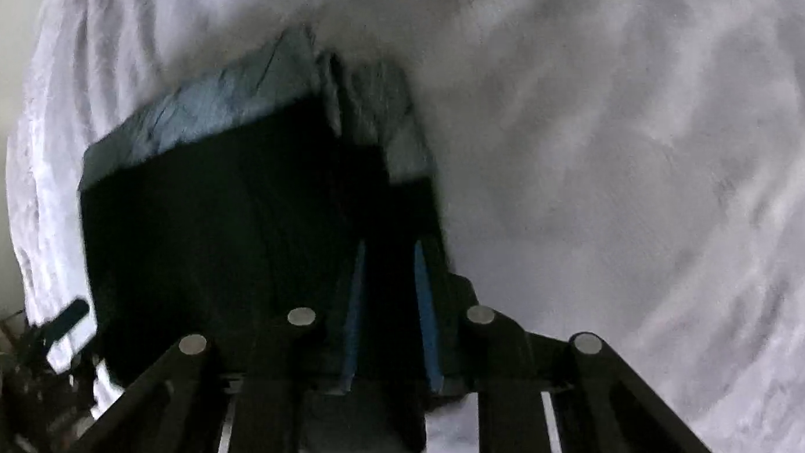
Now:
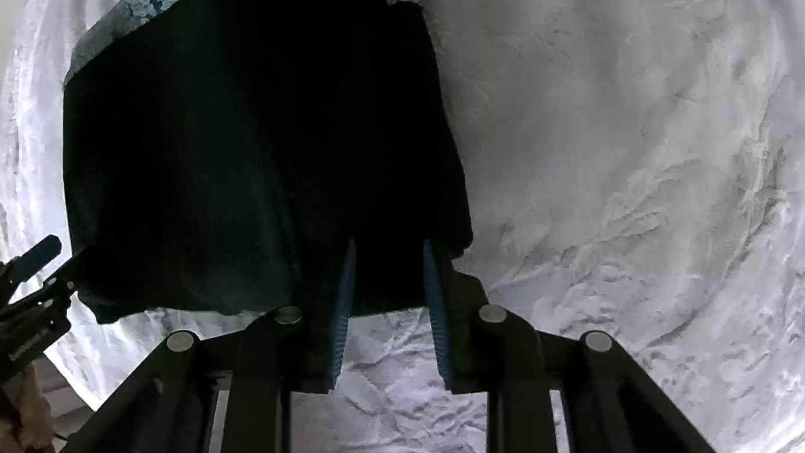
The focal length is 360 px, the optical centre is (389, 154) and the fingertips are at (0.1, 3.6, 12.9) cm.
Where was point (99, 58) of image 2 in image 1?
[105, 180]
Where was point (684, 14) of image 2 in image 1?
[712, 161]
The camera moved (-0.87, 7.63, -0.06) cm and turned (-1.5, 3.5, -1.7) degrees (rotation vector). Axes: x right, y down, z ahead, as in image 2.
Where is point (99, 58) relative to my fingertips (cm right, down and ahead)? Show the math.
Same point in image 1: (105, 180)
Lens distortion: too large to triangulate
Depth by eye: about 18.8 cm
Right of the camera: about -20.8 cm
Down from the camera: about -6.9 cm
Offset = (right, down, depth) - fingertips = (-20.8, -6.9, 18.8) - (0.1, 3.6, 12.9) = (-20.9, -10.5, 5.9) cm
Is that point where the fingertips would close? no
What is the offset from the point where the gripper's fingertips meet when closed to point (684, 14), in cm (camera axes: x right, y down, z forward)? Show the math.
Same point in image 1: (712, 161)
Lens distortion: too large to triangulate
Depth by eye: about 12.4 cm
Right of the camera: about 14.8 cm
Down from the camera: about -7.0 cm
Offset = (right, down, depth) - fingertips = (14.8, -7.0, 12.4) - (0.1, 3.6, 12.9) = (14.7, -10.6, -0.5) cm
Is that point where the fingertips would close? no
